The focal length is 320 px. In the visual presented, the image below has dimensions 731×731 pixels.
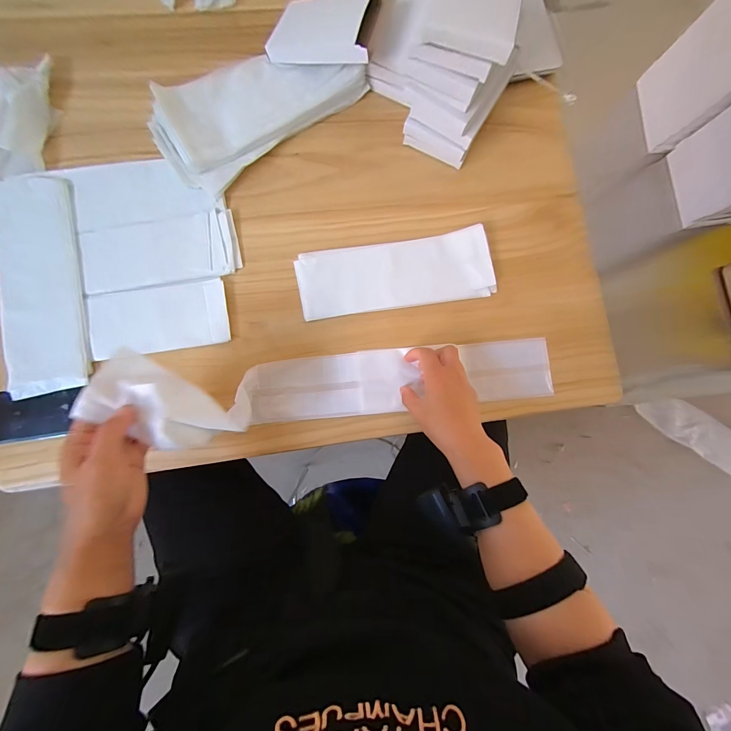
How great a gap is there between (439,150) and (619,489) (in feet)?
3.462

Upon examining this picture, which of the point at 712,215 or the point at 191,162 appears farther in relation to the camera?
the point at 712,215

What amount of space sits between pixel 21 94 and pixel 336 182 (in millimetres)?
409

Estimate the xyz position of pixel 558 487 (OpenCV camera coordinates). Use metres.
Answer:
(0.549, 0.349, 0.925)

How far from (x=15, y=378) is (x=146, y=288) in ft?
0.590

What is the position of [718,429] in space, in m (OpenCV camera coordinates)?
(1.068, 0.193, 0.982)

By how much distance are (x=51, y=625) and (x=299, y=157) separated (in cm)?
53.6

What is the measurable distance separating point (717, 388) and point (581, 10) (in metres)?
0.678

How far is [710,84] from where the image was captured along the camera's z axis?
0.434 m

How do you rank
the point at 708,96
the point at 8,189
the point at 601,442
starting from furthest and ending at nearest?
the point at 601,442, the point at 708,96, the point at 8,189

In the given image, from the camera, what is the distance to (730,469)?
990 mm

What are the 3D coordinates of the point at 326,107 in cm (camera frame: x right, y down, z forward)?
(-5.1, -34.3, 43.3)

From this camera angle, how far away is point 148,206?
0.420 m

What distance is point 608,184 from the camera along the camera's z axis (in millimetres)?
604

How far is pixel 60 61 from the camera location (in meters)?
0.421

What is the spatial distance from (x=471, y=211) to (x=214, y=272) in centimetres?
35.5

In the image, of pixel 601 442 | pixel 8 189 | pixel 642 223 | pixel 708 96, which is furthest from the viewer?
pixel 601 442

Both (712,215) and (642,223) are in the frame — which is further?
(642,223)

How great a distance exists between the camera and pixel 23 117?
41.1cm

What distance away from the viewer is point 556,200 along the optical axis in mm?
441

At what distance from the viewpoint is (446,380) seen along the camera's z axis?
1.134 ft

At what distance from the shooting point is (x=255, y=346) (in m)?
0.410
